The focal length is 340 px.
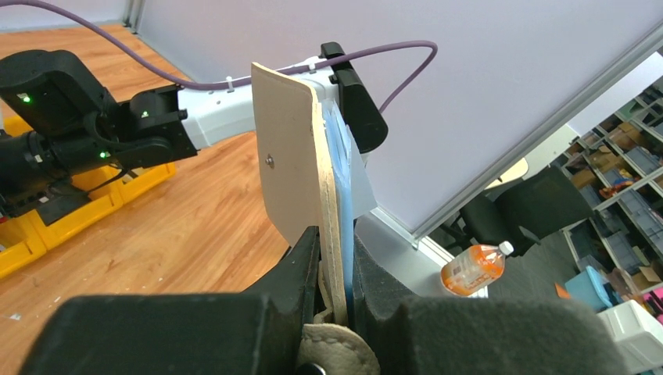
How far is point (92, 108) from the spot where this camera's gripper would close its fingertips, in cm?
31.1

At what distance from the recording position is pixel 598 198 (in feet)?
16.463

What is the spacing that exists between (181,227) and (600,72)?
0.883 metres

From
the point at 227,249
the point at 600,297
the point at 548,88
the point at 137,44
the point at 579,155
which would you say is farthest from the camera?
the point at 579,155

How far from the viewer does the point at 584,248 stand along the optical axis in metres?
4.536

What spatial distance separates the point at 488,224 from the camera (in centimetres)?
245.1

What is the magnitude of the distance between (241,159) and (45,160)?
47.3cm

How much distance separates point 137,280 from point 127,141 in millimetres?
253

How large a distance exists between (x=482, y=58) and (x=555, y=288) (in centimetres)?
372.8

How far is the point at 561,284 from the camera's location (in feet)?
12.379

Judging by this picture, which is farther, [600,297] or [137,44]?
[600,297]

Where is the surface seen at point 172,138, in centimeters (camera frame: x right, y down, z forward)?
(-17.9, -5.7, 36.3)

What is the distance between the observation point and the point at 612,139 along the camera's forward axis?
18.041 ft

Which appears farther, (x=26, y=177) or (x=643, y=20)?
(x=643, y=20)

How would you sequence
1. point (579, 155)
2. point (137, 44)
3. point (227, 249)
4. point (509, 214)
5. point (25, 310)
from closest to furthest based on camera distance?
1. point (25, 310)
2. point (227, 249)
3. point (137, 44)
4. point (509, 214)
5. point (579, 155)

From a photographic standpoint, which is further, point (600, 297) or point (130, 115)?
point (600, 297)

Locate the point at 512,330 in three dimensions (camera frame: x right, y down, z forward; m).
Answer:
(0.017, 0.013, 0.032)

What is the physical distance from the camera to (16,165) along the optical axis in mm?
332

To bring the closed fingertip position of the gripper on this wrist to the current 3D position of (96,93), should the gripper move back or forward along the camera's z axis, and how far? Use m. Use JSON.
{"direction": "forward", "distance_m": 0.183}

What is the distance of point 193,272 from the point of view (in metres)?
0.562

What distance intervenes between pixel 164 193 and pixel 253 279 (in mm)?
232

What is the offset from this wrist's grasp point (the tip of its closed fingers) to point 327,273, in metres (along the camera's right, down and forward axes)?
(-0.002, 0.007, -0.043)

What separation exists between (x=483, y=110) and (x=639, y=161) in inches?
224.59

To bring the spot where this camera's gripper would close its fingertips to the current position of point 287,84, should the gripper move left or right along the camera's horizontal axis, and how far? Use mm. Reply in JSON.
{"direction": "left", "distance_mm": 22}

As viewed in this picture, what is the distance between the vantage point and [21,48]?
0.658 meters

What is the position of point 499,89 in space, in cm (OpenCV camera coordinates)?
(36.6, -23.0, 76.0)

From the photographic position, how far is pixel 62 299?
43.8 cm
